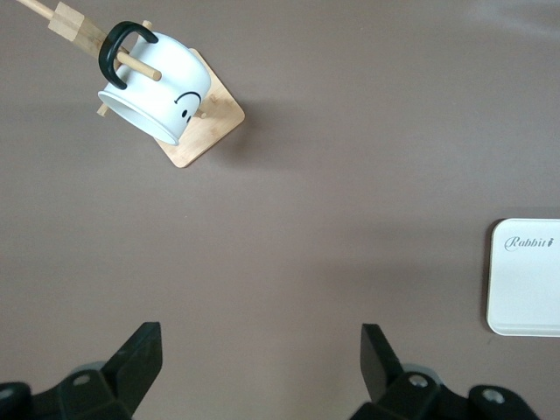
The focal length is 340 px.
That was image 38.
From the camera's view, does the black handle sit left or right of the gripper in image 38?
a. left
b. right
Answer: a
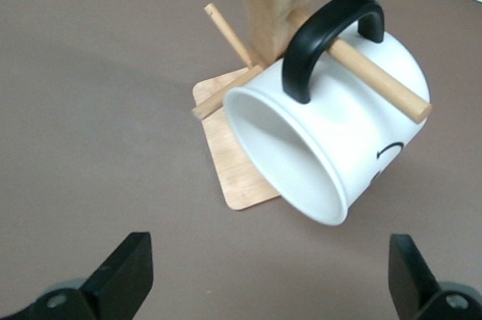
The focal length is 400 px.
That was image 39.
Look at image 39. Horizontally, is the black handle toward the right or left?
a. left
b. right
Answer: b
